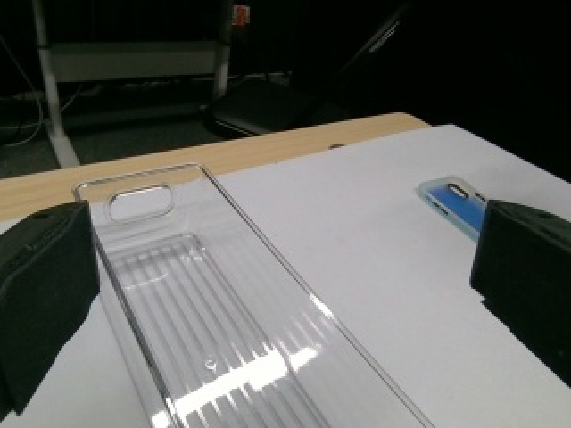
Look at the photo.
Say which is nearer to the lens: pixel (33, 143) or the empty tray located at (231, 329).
The empty tray located at (231, 329).

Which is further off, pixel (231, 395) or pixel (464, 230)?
Pixel (464, 230) is farther.

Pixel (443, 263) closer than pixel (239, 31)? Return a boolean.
True

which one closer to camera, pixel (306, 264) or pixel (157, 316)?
It looks like pixel (157, 316) is nearer.

